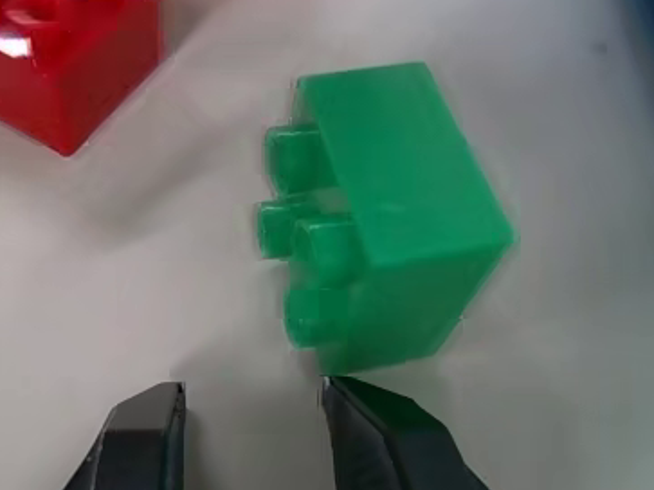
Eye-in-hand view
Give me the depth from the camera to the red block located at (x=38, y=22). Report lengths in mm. 106 millimetres.
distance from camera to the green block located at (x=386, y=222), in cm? 8.7 centimetres.
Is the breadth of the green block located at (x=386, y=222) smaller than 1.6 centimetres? No.
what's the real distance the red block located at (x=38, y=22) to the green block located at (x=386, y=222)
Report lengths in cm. 6.2 centimetres.
